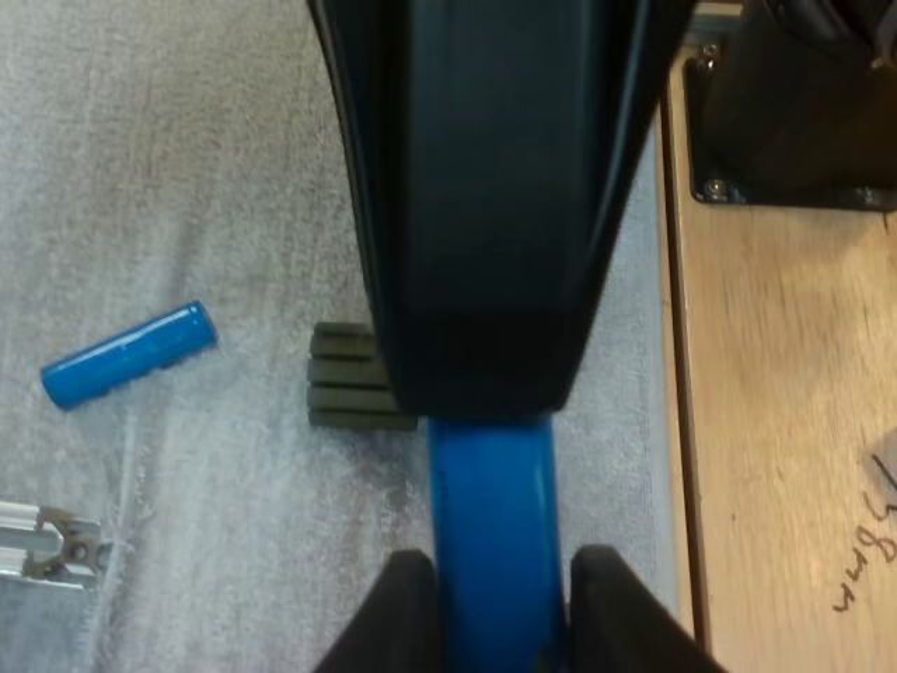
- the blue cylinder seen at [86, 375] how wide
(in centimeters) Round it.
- My estimate is 2 cm.
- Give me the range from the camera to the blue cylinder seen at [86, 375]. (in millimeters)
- It's 328 mm away.
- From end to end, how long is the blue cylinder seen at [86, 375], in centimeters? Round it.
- Estimated 7 cm.
